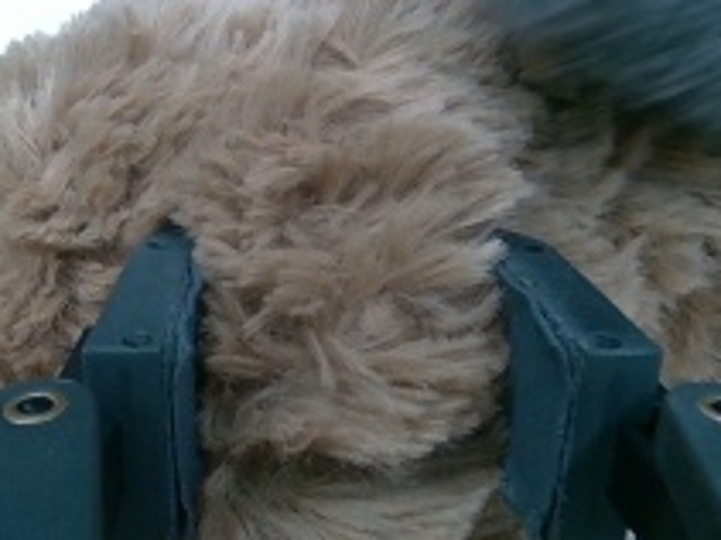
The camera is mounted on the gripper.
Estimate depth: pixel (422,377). around 82 mm
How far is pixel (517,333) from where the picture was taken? around 84 mm
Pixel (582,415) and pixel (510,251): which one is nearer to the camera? pixel (582,415)
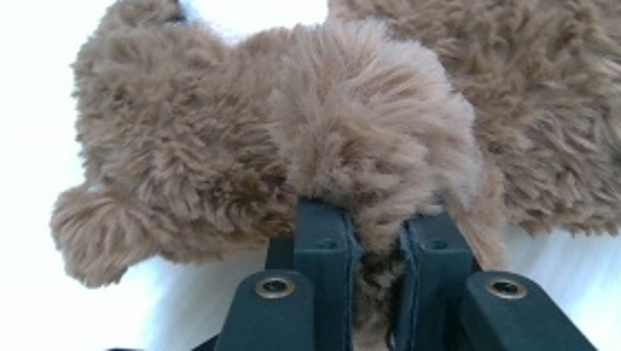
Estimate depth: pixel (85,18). around 337 mm
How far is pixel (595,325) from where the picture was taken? around 243 mm
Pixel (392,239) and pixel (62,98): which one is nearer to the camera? pixel (392,239)
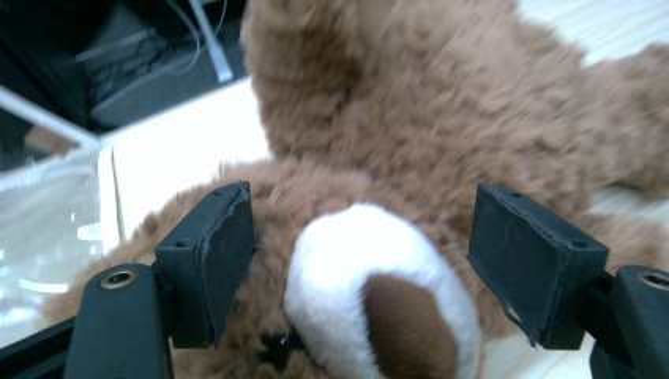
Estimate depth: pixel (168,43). around 1971 mm
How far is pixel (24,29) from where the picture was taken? around 1447 mm
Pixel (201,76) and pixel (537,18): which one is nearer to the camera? pixel (537,18)
